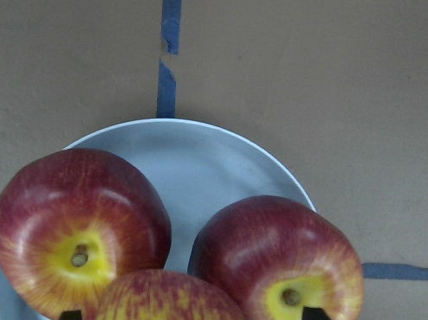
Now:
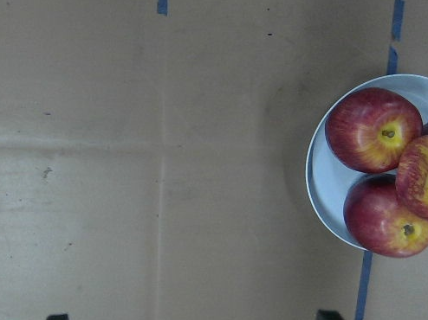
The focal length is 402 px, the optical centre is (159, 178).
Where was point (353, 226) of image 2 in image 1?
out of view
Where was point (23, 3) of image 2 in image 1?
out of view
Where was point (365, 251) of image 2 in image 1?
out of view
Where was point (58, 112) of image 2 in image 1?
out of view
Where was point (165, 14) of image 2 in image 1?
out of view
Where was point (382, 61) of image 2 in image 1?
[148, 91]
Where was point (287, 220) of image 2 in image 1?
out of view
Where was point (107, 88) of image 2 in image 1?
out of view
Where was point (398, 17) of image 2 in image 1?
[174, 11]
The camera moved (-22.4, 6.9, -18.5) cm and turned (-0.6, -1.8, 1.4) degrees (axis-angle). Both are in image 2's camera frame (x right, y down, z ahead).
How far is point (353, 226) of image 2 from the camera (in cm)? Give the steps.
Same point in image 1: out of view, so can't triangulate
Depth ≈ 38.6 cm
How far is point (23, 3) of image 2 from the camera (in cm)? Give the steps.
Same point in image 1: out of view, so can't triangulate
Depth ≈ 39.1 cm
